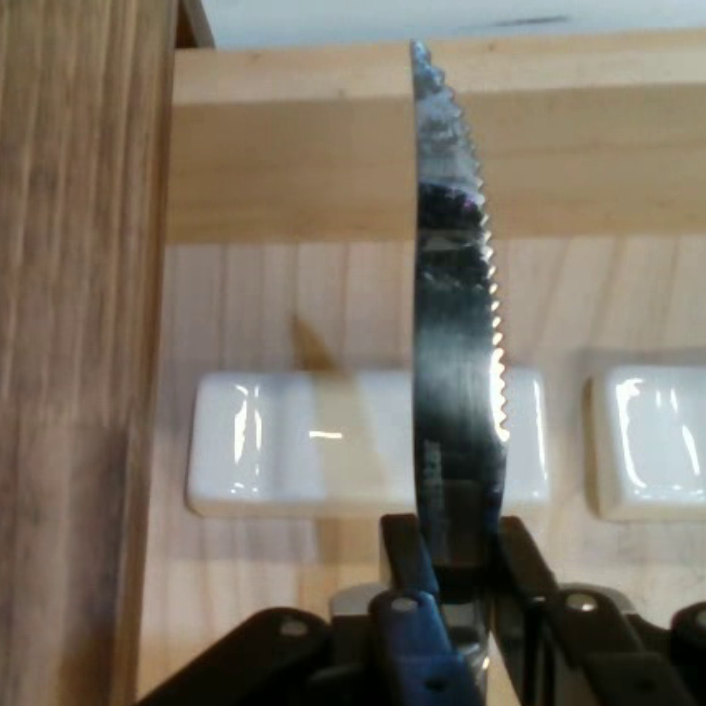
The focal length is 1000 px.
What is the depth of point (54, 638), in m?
0.202
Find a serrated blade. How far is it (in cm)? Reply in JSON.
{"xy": [458, 373], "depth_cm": 16.5}
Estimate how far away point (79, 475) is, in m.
0.209
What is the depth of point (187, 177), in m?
0.287
